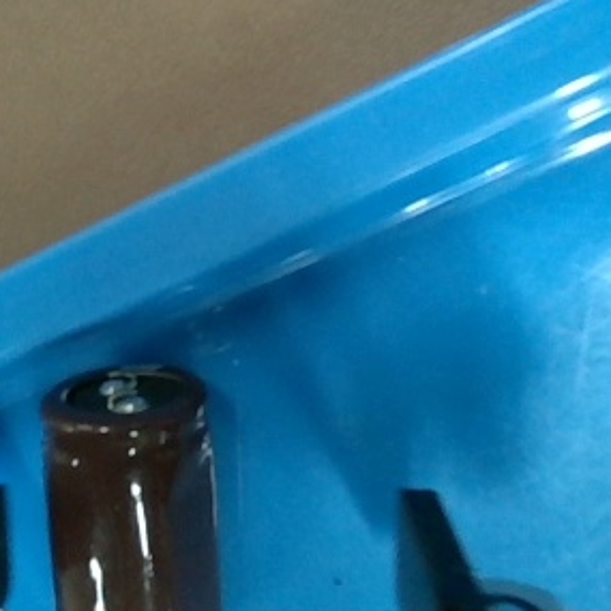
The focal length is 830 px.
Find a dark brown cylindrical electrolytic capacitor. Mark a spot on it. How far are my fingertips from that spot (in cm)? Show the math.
Where the fingertips would meet: at (201, 548), depth ≈ 16.4 cm
Dark brown cylindrical electrolytic capacitor: at (129, 455), depth ≈ 12.3 cm
Ahead = object depth - fingertip depth = 12.3 - 16.4 = -4.1 cm
Right of the fingertips ≈ -0.8 cm
Down from the fingertips ≈ -3.0 cm
Distance = √(ahead² + right² + down²) = √((-4.1)² + (-0.8)² + (-3.0)²) = 5.1 cm
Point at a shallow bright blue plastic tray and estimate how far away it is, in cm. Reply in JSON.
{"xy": [586, 279], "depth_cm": 14.4}
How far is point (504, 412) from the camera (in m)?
0.151
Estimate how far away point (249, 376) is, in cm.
15.9
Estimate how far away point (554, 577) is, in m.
0.156
